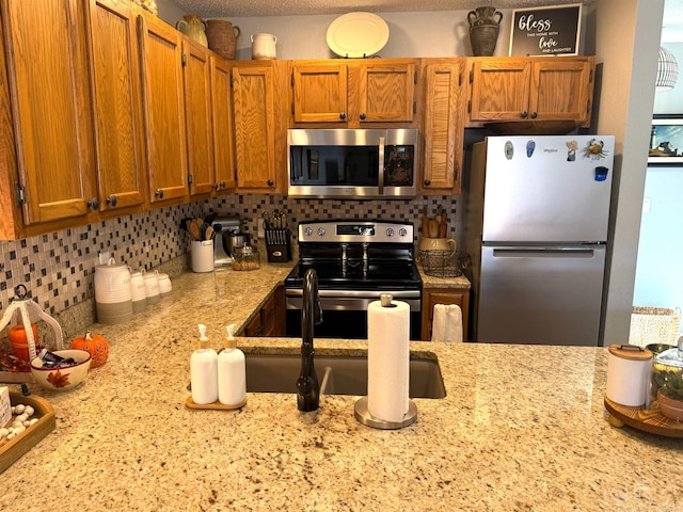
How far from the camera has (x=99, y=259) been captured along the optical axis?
89.4 inches

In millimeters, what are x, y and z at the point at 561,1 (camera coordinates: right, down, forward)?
(1343, -1551, 3049)

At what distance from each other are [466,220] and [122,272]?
85.5 inches

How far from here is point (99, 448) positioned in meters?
1.17

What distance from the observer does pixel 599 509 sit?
96 centimetres

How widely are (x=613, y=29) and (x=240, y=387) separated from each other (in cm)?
287

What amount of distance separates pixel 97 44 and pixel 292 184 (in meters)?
1.60

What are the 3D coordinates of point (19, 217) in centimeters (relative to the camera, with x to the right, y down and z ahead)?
(-87, -10, 135)

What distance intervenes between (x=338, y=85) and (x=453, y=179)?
0.92 metres

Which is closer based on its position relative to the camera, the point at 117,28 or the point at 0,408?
the point at 0,408

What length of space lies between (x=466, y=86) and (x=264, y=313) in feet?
6.00

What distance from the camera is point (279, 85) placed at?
10.4 feet

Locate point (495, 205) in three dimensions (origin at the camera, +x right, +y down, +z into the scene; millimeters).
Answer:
(875, -288, 2838)

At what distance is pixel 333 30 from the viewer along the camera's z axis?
325 centimetres

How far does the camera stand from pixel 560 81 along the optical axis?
3.02 meters

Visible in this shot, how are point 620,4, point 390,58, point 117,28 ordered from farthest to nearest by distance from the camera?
point 390,58, point 620,4, point 117,28

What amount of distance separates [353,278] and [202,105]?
4.24 ft

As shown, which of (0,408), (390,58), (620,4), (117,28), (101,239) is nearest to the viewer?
(0,408)

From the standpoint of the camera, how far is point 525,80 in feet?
9.93

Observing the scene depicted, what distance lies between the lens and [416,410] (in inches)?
52.1

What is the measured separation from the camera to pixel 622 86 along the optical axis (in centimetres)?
274

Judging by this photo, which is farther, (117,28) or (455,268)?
(455,268)
